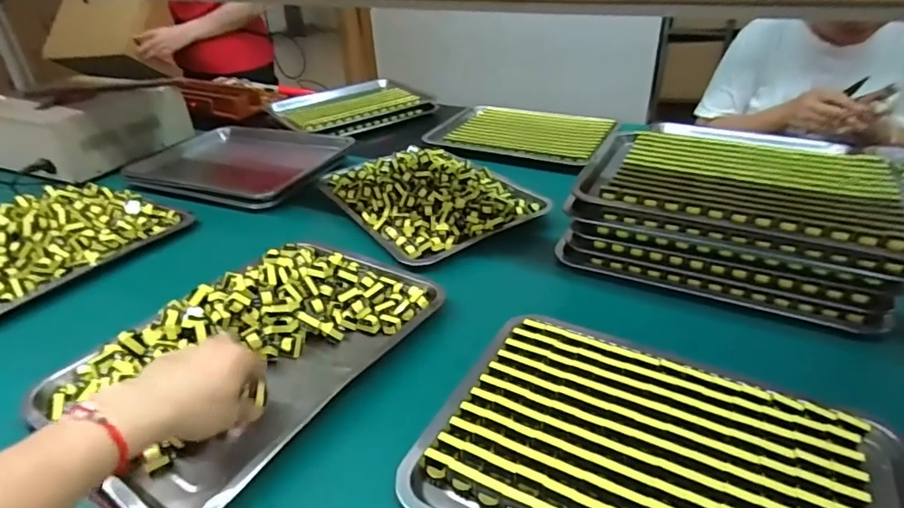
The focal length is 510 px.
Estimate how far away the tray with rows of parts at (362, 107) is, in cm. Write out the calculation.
Opposite edges: (281, 124), (426, 94)
Actual size ≈ 38.7 cm
Apparent size = √((426 − 281)² + (124 − 94)²) = 148 px
Depth = focal length × actual size / apparent size = 510 × 38.7 / 148 = 133.4 cm
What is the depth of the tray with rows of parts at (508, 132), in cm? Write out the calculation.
Opposite edges: (433, 128), (600, 146)
Actual size ≈ 38.6 cm
Apparent size = √((600 − 433)² + (146 − 128)²) = 168 px
Depth = focal length × actual size / apparent size = 510 × 38.6 / 168 = 117.2 cm
